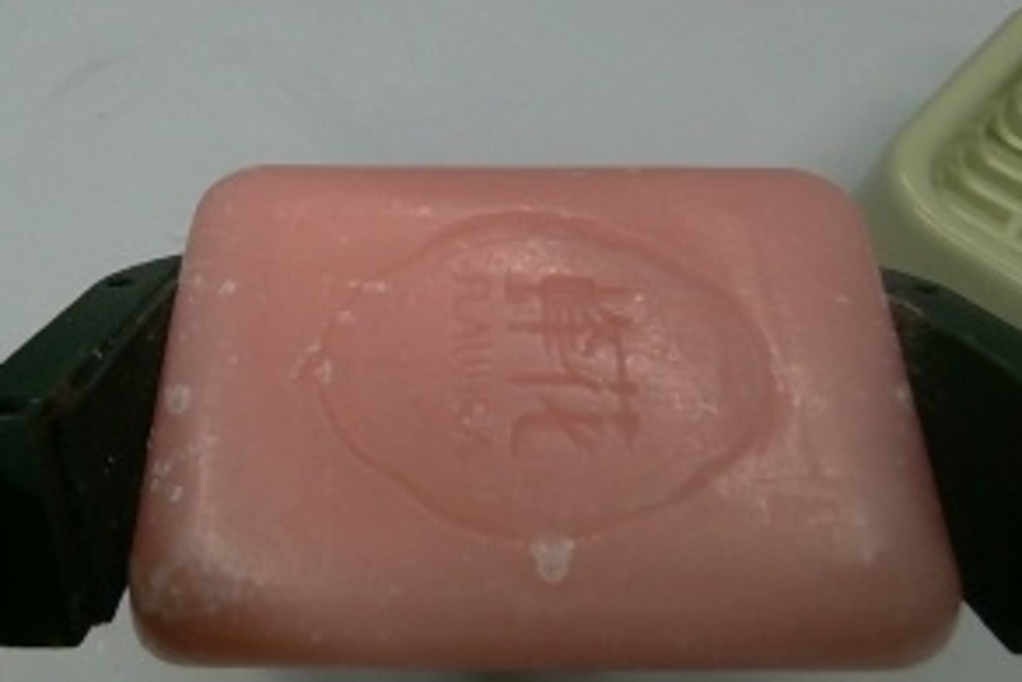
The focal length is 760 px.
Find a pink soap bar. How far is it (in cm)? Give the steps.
Location: (537, 438)
Opposite edges: (155, 417), (911, 417)
Span in pixels = 911 − 155 = 756 px
Real span ≈ 7.3 cm
Distance = focal length × real span / span in pixels = 760 × 7.3 / 756 = 7.3 cm
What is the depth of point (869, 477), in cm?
6.9
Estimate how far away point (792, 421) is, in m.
0.071
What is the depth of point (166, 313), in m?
0.085
